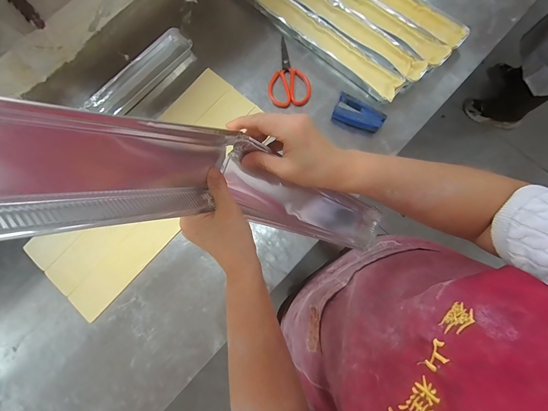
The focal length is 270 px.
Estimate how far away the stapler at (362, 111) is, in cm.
63.1
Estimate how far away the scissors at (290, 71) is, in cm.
67.4
